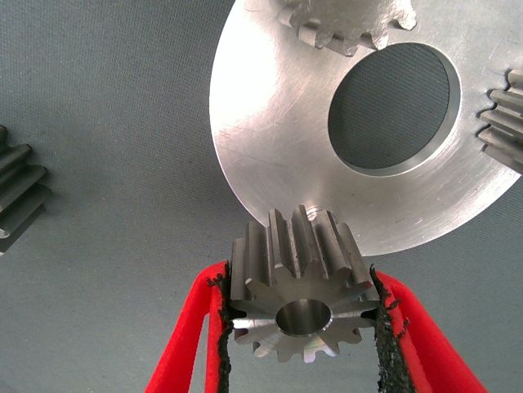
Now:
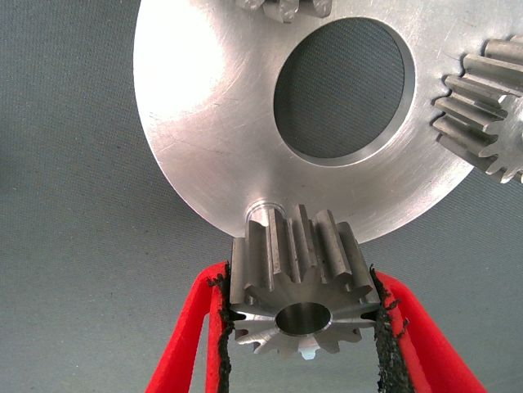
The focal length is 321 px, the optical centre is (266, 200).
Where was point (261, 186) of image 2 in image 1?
[315, 195]
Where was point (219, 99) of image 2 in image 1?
[280, 119]
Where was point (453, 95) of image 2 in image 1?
[498, 108]
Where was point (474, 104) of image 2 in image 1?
[520, 116]
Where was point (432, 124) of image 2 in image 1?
[478, 136]
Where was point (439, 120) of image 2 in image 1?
[484, 132]
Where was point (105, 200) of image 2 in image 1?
[176, 208]
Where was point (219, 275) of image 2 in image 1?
on the gripper
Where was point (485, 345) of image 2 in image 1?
out of view
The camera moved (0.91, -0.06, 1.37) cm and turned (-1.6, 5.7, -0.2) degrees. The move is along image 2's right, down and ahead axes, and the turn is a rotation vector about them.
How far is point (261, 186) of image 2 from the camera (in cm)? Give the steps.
Match in image 1: (315, 195)
Lens distortion: small
Without the rotation = (315, 195) rotated by (1.6, -5.7, 0.2) degrees = (283, 186)
Shift in x = 283 - 261 = 22 px
Pixels from centre = 283 - 266 = 17 px
Depth = (focal length * move right - pixels from centre * move ahead) / shift = (321 * 0.91 - 17 * 1.37) / 22 = (292.11 - 23.29) / 22 = 268.82 / 22 = 12.2 cm
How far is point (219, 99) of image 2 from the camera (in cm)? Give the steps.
Match in image 1: (280, 119)
Lens distortion: small
Without the rotation = (280, 119) rotated by (1.6, -5.7, 0.2) degrees = (248, 109)
Shift in x = 248 - 219 = 29 px
Pixels from centre = 248 - 266 = -18 px
Depth = (focal length * move right - pixels from centre * move ahead) / shift = (321 * 0.91 - (-18) * 1.37) / 29 = (292.11 - (-24.66)) / 29 = 316.77 / 29 = 10.9 cm
